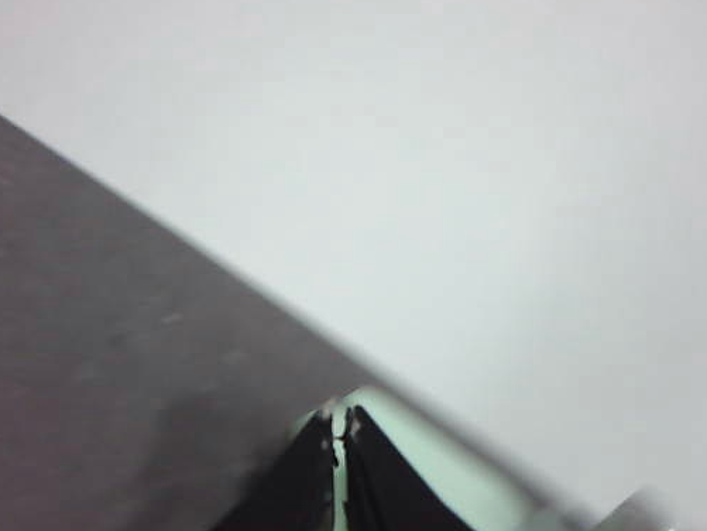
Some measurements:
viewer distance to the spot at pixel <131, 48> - 67.0 centimetres.
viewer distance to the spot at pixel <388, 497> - 8.6 centimetres.
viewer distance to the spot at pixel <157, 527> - 34.2 centimetres.
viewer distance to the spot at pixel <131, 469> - 36.5 centimetres.
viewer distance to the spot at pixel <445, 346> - 80.3 centimetres.
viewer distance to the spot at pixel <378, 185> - 73.7 centimetres.
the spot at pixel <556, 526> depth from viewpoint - 39.6 centimetres.
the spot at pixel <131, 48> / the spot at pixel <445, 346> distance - 49.5 centimetres.
